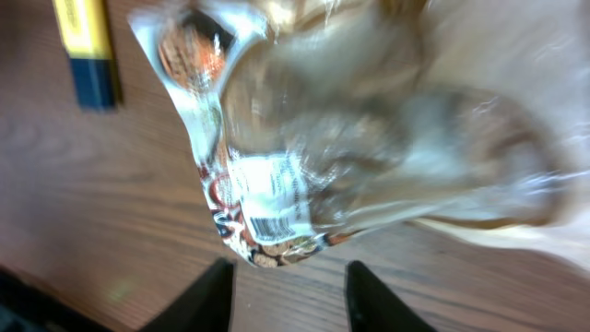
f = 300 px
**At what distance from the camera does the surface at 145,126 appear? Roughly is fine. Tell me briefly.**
In camera coordinates, the surface at 145,126 has a depth of 20 centimetres.

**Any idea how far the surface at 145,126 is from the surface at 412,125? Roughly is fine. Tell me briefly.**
Taking depth into account, the surface at 145,126 and the surface at 412,125 are 16 centimetres apart.

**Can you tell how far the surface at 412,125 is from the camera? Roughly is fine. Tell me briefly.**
From where the picture was taken, the surface at 412,125 is about 14 centimetres away.

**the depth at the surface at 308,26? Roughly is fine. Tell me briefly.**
The camera sees the surface at 308,26 at a depth of 13 centimetres.

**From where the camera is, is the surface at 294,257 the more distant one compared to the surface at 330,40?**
Yes.

